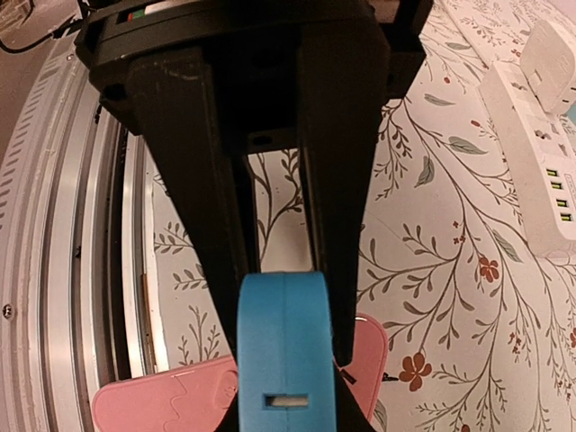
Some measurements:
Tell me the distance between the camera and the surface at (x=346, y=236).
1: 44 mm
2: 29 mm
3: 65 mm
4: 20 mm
3
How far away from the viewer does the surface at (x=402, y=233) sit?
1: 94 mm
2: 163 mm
2
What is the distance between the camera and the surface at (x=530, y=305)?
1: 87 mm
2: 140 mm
2
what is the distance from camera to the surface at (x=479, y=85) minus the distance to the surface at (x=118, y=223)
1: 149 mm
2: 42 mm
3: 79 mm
2
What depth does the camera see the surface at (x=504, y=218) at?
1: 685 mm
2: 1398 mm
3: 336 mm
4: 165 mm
4
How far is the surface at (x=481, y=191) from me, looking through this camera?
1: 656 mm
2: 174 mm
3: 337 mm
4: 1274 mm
2
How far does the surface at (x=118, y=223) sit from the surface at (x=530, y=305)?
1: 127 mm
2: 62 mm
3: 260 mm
3
